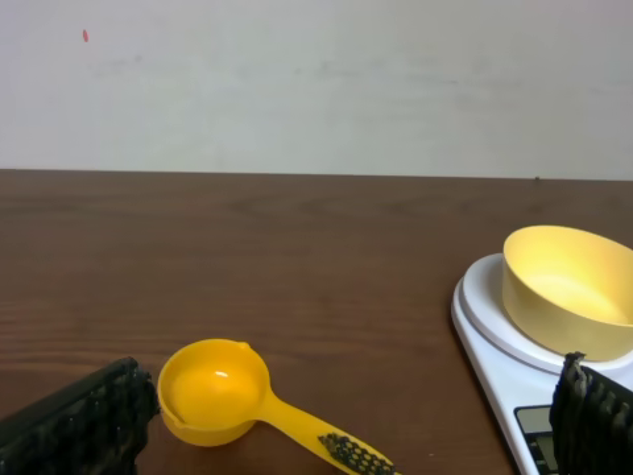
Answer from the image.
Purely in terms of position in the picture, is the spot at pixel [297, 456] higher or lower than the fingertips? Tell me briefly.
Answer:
In the picture, the spot at pixel [297, 456] appears lower than the fingertips.
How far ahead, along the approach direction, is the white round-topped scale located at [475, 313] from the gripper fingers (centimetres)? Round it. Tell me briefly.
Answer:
Around 20 cm to go.
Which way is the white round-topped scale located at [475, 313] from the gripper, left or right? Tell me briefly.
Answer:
From what I can see, right.
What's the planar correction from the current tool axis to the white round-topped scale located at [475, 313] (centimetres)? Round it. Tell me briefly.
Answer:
Shift 9 cm to the right and 12 cm down.
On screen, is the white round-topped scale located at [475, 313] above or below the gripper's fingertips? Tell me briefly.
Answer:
The white round-topped scale located at [475, 313] appears above the gripper's fingertips in the image.
